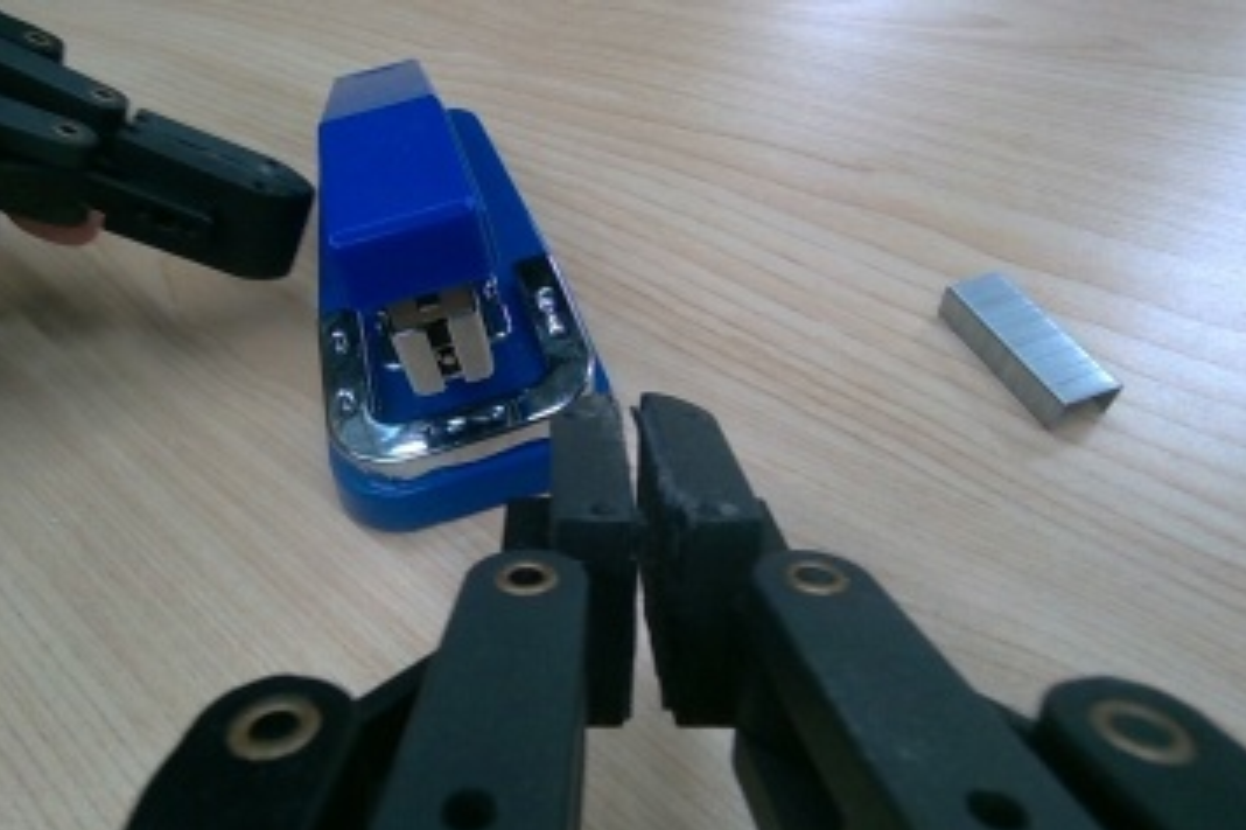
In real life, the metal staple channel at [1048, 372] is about 3 centimetres long.
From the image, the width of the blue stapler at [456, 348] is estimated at 5 centimetres.
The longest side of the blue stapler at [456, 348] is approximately 8 centimetres.
